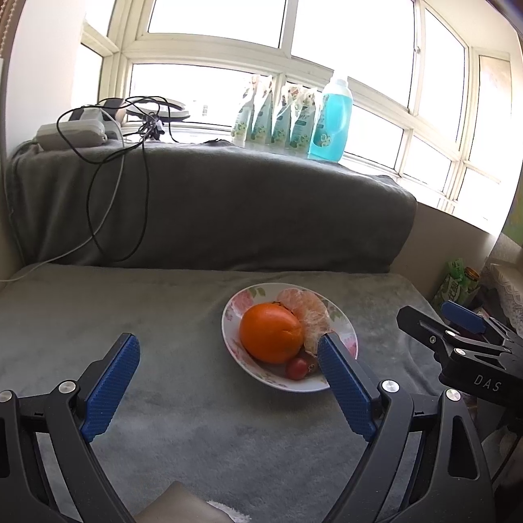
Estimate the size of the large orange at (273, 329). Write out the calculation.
Actual size ≈ 6.2 cm
Edge pixels: (250, 353), (291, 313)
Apparent size = √((291 − 250)² + (353 − 313)²) = 57 px
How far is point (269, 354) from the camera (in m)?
0.242
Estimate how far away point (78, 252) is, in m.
0.374
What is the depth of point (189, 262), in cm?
42.7
